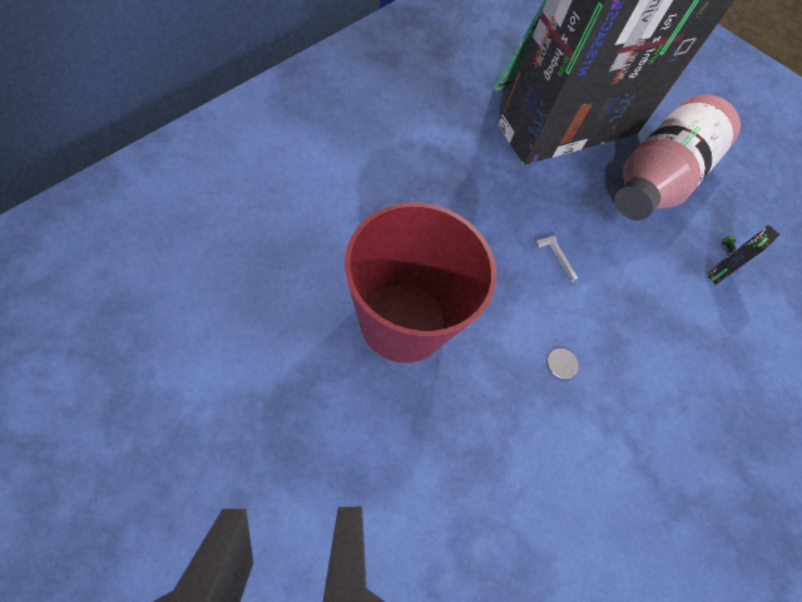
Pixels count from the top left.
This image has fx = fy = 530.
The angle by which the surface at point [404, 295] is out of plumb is 90 degrees.
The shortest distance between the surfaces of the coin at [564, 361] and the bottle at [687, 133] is 12.5cm.
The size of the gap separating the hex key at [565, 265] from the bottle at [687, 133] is 5.6cm.
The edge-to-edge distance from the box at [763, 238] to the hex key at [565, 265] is 10.9cm.
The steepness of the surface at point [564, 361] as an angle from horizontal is 0 degrees.
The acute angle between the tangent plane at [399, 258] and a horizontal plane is 80 degrees.
